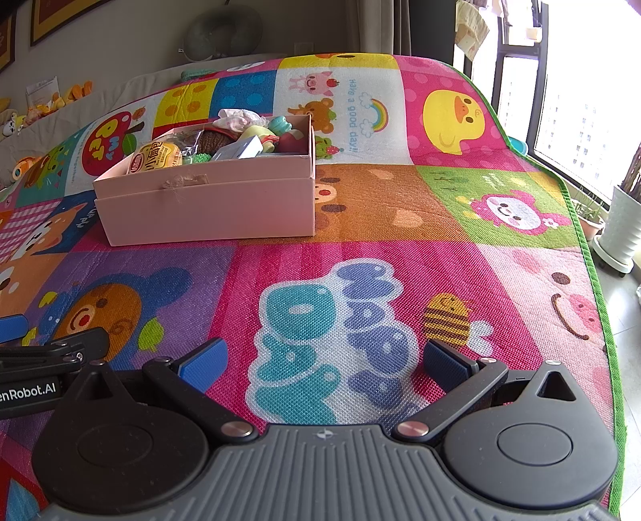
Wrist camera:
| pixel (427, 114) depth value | 0.405 m |
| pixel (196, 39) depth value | 0.832 m |
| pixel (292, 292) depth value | 0.193 m |
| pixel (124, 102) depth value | 0.839 m |
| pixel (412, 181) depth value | 0.344 m |
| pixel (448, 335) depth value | 0.164 m |
